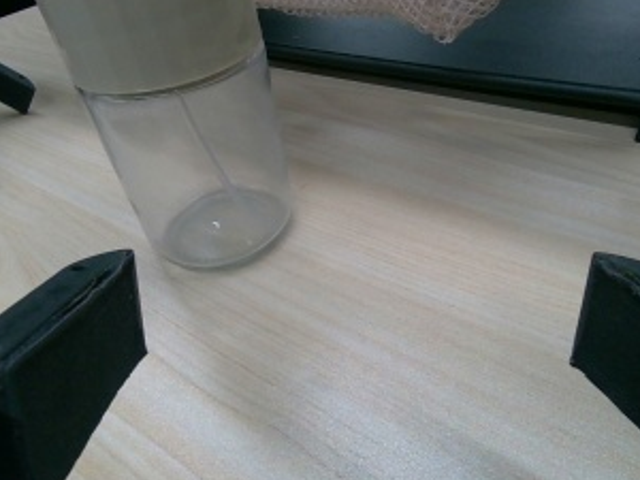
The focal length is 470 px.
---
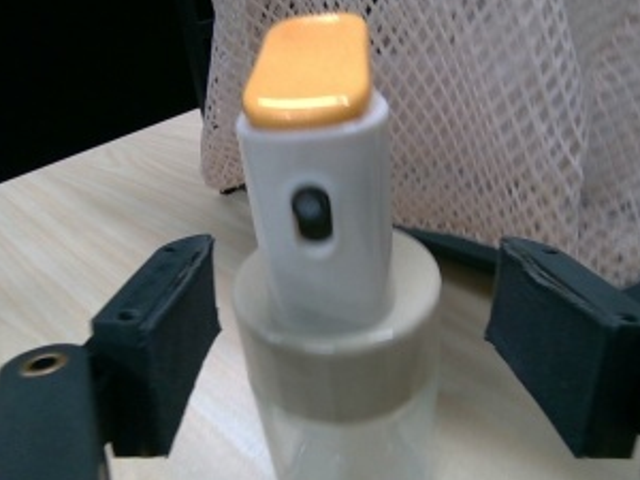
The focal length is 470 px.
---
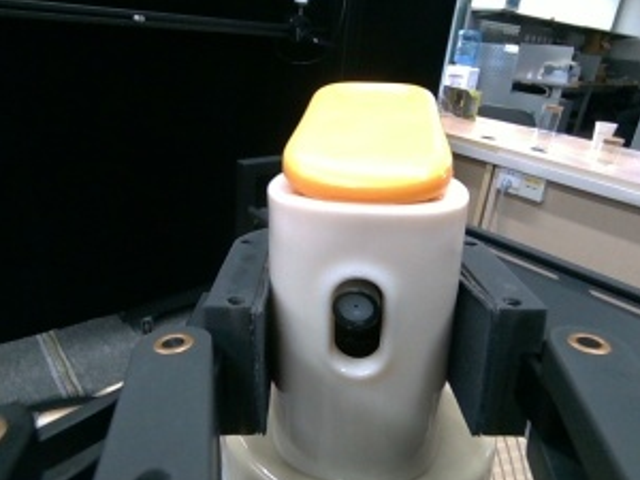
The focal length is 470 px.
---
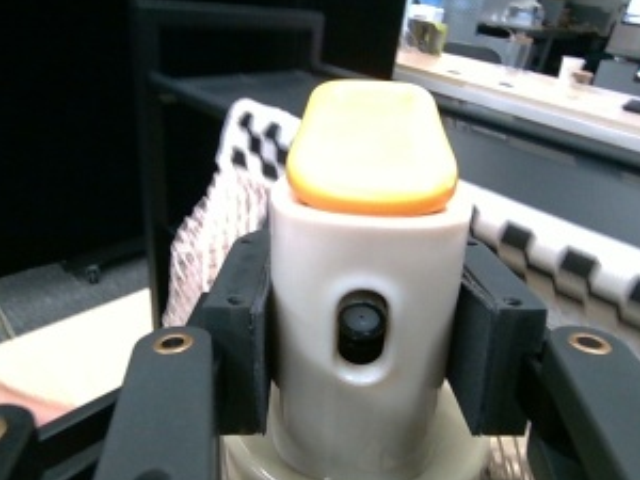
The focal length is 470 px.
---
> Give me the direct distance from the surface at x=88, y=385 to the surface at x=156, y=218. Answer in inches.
10.9 inches
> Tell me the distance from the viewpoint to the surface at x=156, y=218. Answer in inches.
10.4 inches
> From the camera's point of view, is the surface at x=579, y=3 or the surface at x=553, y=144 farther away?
the surface at x=579, y=3
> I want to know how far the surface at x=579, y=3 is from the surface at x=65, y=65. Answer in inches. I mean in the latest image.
200.5 inches
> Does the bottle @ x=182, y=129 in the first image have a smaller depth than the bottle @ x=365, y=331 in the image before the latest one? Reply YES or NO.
NO
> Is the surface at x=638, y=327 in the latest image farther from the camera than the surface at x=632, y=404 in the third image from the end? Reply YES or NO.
YES
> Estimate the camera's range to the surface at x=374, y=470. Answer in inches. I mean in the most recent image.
3.4 inches
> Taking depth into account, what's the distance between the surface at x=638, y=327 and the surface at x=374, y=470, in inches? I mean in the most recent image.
3.2 inches
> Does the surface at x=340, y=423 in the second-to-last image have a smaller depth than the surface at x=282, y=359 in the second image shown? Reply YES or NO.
YES
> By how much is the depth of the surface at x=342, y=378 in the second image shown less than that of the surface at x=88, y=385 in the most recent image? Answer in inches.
13.0 inches
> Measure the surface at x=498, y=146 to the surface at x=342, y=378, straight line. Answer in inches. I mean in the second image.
4.1 inches
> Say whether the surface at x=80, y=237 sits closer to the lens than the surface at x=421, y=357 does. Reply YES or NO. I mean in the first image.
NO
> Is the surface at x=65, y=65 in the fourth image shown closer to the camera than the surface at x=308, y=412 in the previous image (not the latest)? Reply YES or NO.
NO
